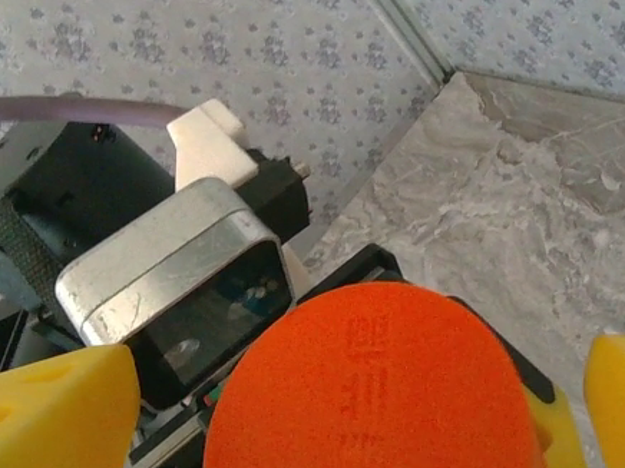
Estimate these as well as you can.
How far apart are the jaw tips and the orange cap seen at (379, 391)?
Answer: 0.015 m
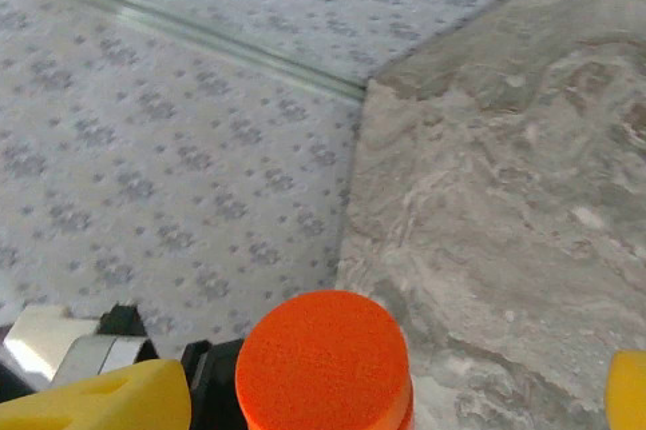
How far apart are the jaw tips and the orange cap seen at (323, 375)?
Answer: 0.062 m
